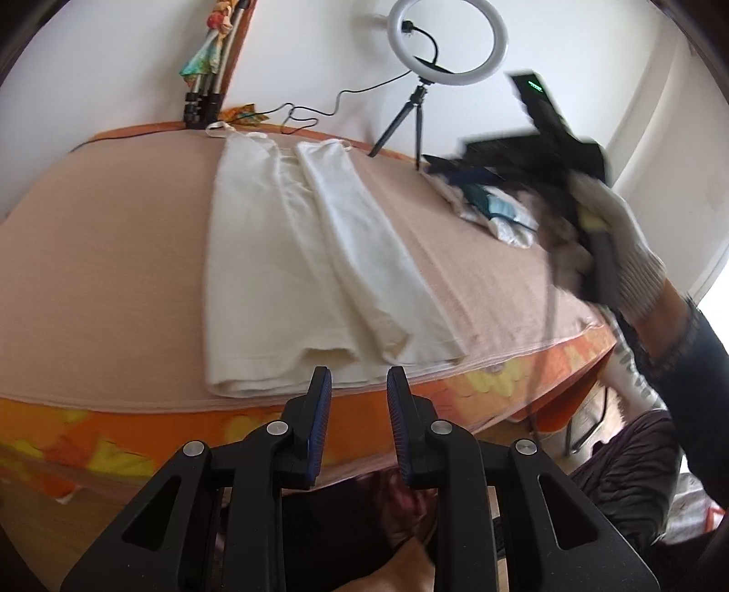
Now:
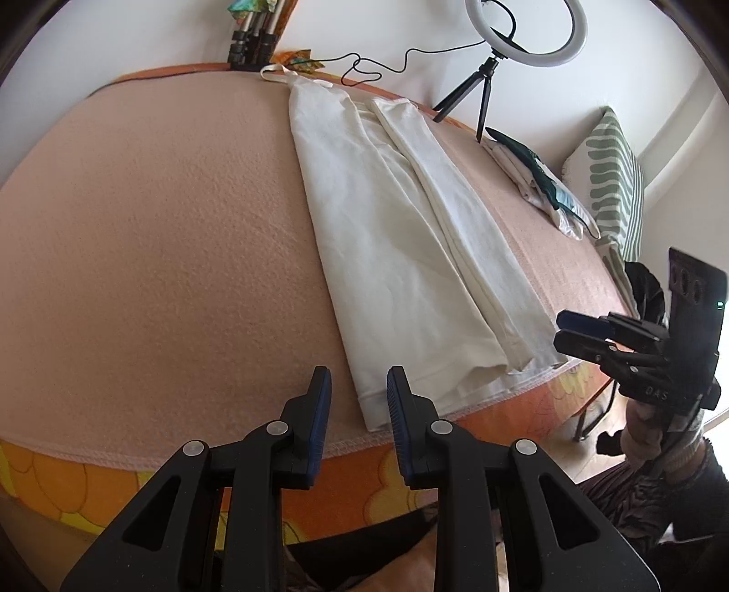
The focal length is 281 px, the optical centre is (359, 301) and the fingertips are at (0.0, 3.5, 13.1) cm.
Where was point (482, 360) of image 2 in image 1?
[320, 345]
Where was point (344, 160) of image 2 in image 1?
[248, 199]
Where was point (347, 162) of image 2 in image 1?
[250, 200]
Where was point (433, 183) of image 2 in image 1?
[330, 209]
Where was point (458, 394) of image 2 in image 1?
[302, 378]
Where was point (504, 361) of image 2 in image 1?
[346, 346]
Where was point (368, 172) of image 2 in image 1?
[266, 206]
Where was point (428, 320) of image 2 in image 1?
[281, 318]
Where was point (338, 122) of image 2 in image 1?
[257, 168]
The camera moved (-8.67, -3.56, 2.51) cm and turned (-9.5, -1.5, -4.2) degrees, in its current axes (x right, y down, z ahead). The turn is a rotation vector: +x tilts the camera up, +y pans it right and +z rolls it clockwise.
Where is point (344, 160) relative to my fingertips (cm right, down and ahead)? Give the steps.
Match in image 1: (248, 199)
Lens distortion: too large to triangulate
Depth ≈ 21.8 cm
Right of the camera ≈ -1.2 cm
Down from the camera ≈ -12.0 cm
From the fingertips = (right, down, depth) - fingertips = (-1.2, -12.0, 21.8) - (0.0, 3.5, 13.1) = (-1.2, -15.5, 8.7) cm
If I closed now, would that point be between the fingertips? no
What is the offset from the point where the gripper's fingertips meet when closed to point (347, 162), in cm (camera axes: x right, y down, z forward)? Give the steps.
Match in image 1: (250, 200)
Lens distortion: too large to triangulate
Depth ≈ 21.9 cm
Right of the camera ≈ -1.0 cm
Down from the camera ≈ -11.9 cm
From the fingertips = (right, down, depth) - fingertips = (-1.0, -11.9, 21.9) - (0.0, 3.5, 13.1) = (-1.0, -15.4, 8.8) cm
If I closed now, would that point be between the fingertips? no
